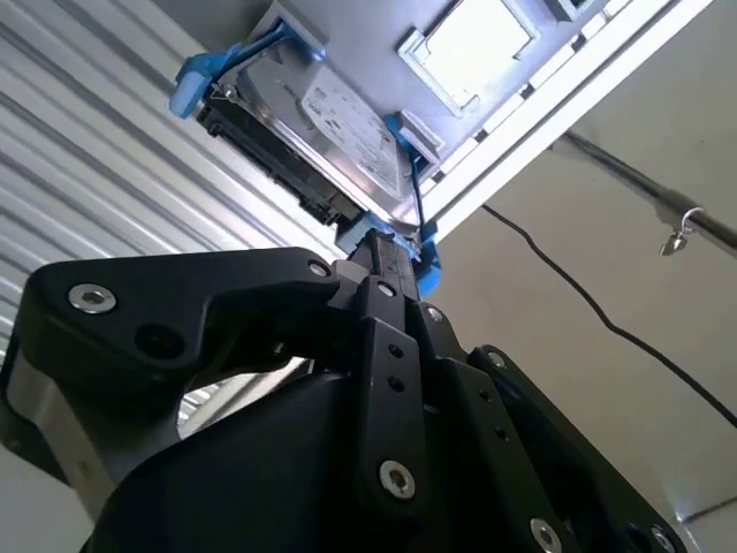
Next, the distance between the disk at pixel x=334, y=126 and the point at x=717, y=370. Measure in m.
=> 1.88 metres
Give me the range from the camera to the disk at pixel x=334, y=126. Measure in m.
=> 0.21 metres
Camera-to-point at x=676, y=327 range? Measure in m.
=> 1.45 metres
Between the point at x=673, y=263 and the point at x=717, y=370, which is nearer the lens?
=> the point at x=673, y=263
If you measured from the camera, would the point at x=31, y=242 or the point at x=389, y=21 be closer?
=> the point at x=389, y=21
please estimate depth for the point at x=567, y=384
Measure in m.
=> 1.61 metres
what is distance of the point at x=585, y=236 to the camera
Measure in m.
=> 1.25 metres
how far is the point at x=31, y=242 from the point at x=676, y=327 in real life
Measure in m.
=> 1.69 metres
